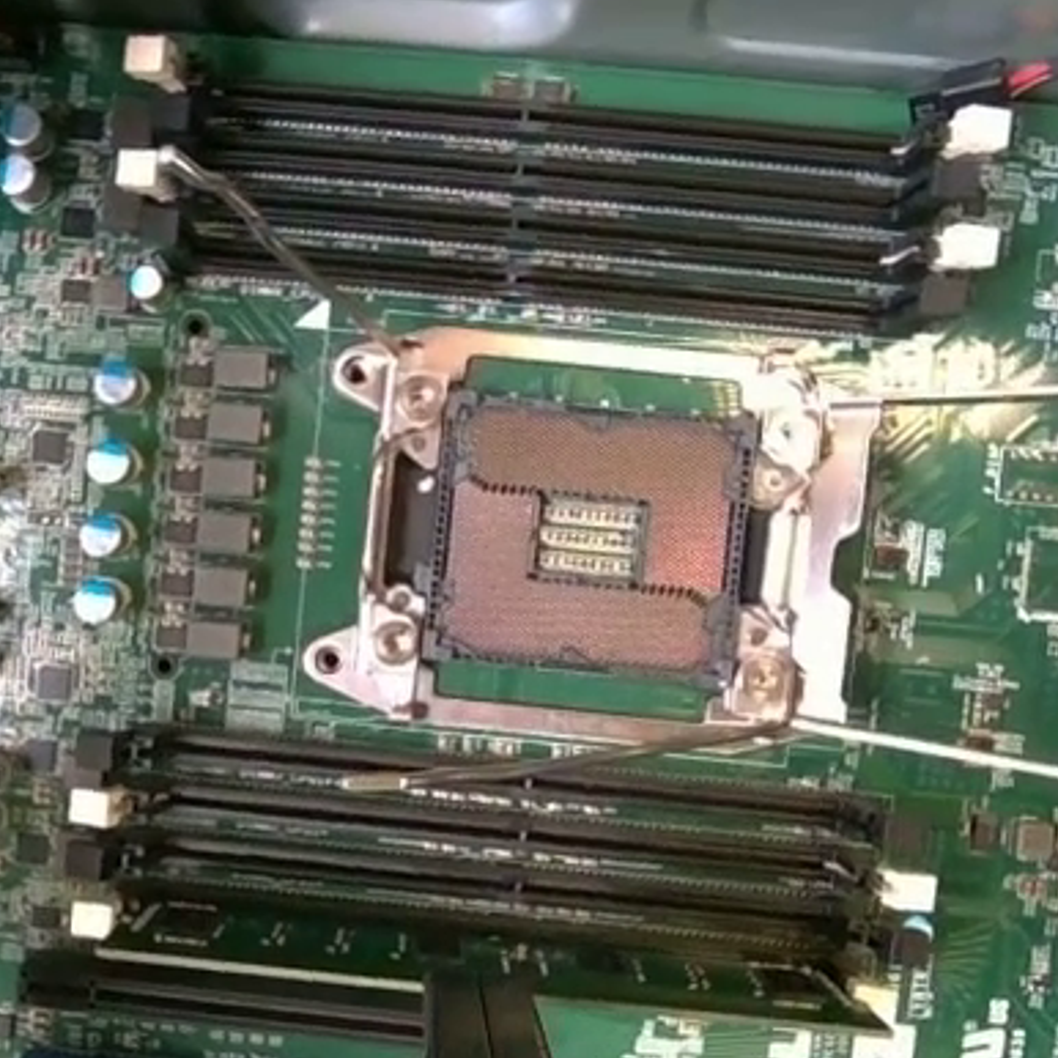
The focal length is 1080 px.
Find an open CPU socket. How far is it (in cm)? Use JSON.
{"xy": [596, 524], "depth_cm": 20.8}
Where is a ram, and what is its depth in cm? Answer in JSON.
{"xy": [705, 955], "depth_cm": 20.7}
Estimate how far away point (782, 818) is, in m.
0.206
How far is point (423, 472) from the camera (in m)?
0.208
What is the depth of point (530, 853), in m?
0.209
